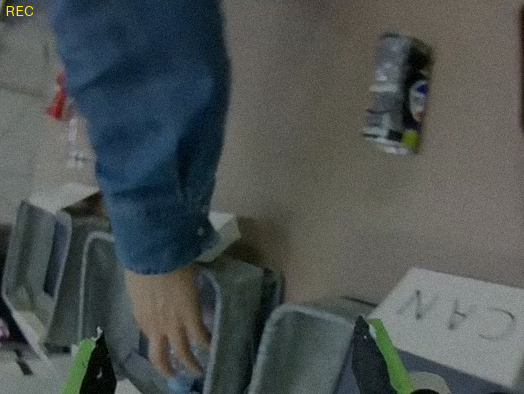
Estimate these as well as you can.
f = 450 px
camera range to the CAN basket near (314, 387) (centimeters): 38.7
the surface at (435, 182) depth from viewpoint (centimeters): 42.6
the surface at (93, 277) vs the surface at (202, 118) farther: surface at (93, 277)
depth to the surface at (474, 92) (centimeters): 40.4
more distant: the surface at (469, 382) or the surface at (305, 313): surface at (305, 313)
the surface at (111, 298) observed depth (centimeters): 61.8
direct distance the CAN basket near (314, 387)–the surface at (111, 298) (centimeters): 35.5
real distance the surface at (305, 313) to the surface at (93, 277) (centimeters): 36.3
